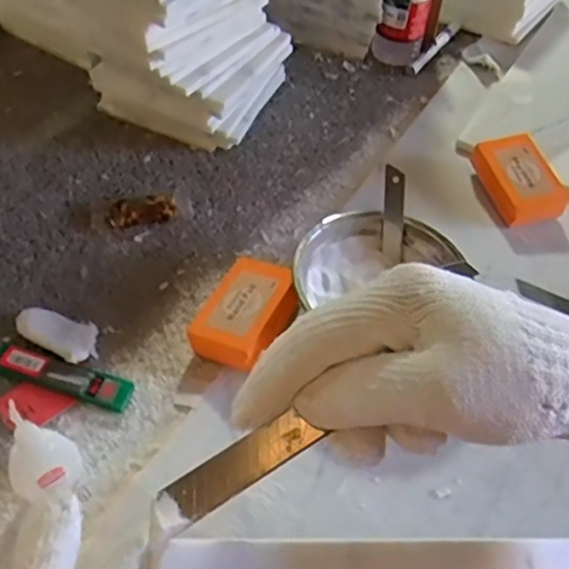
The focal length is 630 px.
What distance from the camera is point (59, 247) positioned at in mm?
597

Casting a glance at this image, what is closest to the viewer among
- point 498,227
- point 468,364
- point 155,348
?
point 468,364

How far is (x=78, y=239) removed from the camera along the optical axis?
60.3 centimetres

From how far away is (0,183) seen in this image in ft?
2.113

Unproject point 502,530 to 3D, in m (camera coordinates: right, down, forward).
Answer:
(0.153, 0.171, 0.455)

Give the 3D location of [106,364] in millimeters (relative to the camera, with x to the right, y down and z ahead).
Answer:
(-146, 65, 523)

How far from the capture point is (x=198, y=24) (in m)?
0.608

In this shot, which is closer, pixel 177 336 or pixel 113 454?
pixel 113 454

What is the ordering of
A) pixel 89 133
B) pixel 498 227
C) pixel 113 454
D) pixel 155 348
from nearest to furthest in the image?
pixel 113 454, pixel 155 348, pixel 498 227, pixel 89 133

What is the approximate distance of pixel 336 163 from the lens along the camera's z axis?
0.700 metres

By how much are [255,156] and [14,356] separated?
328 millimetres

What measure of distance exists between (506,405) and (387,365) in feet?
0.141

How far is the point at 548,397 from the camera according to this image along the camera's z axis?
22.6 cm

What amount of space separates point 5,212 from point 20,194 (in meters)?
0.027

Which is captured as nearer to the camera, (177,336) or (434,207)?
(177,336)

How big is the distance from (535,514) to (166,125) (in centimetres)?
51.6

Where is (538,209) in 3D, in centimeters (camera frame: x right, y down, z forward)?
(25.3, -7.6, 63.1)

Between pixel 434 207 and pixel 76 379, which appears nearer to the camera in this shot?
pixel 76 379

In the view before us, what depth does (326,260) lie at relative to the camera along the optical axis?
1.826 ft

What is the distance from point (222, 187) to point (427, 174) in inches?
8.71

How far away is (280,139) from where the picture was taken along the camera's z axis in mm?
721

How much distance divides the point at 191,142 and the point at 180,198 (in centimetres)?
10.4

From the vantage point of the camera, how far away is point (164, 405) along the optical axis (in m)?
0.502
